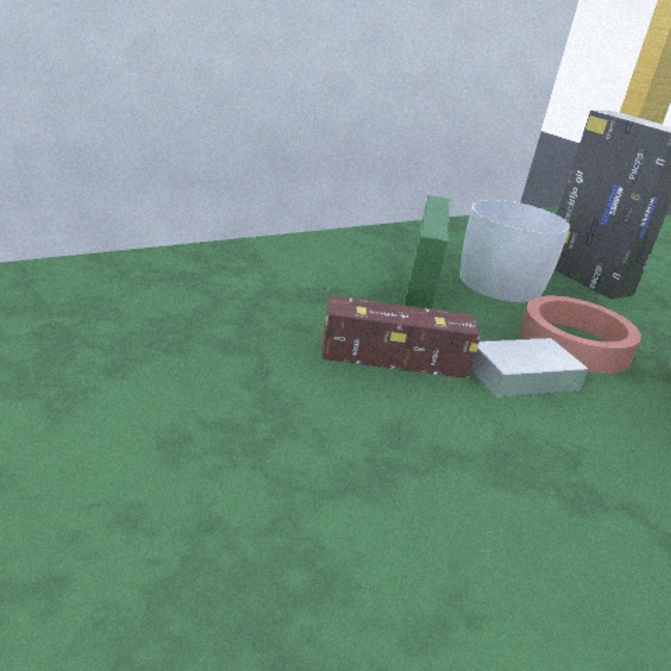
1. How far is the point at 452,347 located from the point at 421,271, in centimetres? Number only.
7.5
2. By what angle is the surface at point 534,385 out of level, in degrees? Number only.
90
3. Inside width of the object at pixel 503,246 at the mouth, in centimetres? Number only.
9.3
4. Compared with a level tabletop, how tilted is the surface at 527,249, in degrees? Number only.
89
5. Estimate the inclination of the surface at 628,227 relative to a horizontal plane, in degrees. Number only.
90
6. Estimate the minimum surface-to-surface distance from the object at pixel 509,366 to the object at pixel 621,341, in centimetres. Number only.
0.5
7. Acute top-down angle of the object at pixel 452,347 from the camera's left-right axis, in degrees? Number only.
0
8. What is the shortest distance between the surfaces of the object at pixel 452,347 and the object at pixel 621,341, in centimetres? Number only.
7.5
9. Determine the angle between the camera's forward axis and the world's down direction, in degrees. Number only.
62
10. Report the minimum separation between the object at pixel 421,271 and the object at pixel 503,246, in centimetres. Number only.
3.0
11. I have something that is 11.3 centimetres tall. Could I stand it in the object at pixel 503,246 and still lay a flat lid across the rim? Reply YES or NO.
NO
